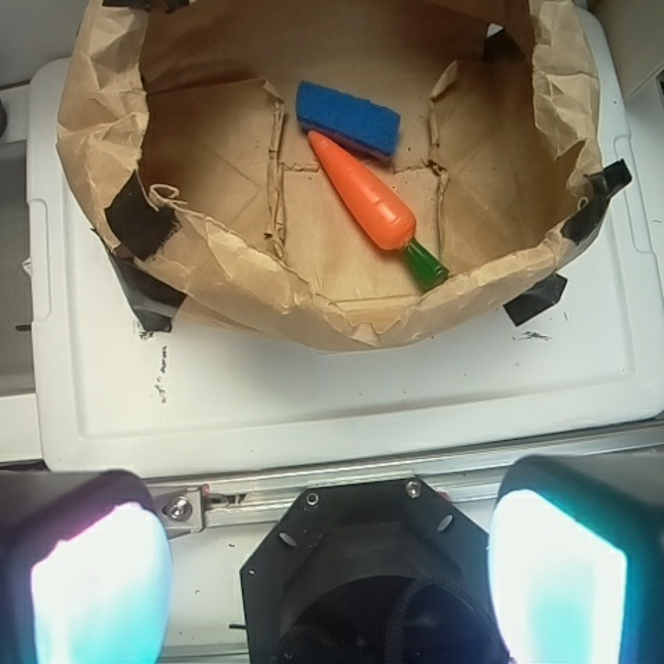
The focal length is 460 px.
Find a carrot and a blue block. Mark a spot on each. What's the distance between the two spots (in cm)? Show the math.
Carrot: pixel (364, 195), depth ≈ 27.7 cm
Blue block: pixel (347, 118), depth ≈ 28.0 cm
Difference across the image ≈ 5.1 cm
Depth difference = 28.0 − 27.7 = 0.3 cm
Total distance = √(difference across the image² + depth difference²) = √(5.1² + 0.3²) = 5.1 cm
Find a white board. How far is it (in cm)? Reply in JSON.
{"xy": [347, 389], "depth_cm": 28.5}
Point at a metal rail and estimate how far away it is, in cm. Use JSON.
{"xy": [444, 471], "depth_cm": 27.5}
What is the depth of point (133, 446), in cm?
28.6
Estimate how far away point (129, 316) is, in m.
0.295
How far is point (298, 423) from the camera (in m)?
0.284
